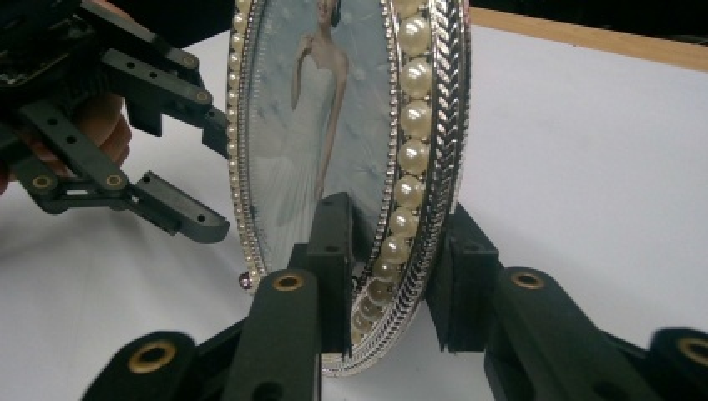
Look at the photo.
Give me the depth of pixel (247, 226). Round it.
That's 19 cm.
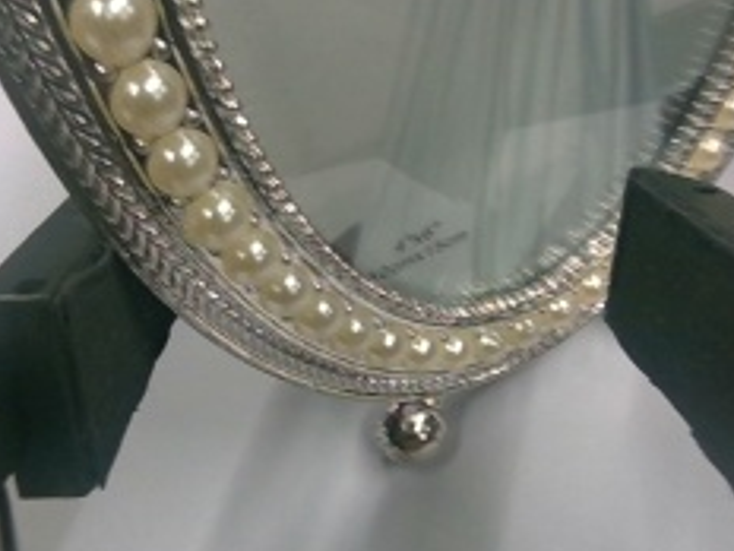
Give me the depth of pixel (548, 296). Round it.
That's 11 cm.
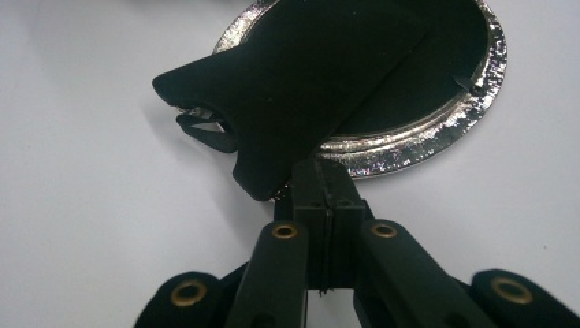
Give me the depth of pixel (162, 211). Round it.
That's 11 cm.
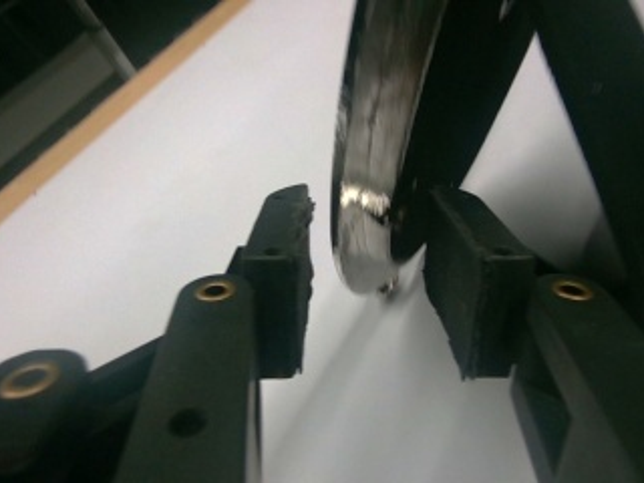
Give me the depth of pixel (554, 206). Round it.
That's 18 cm.
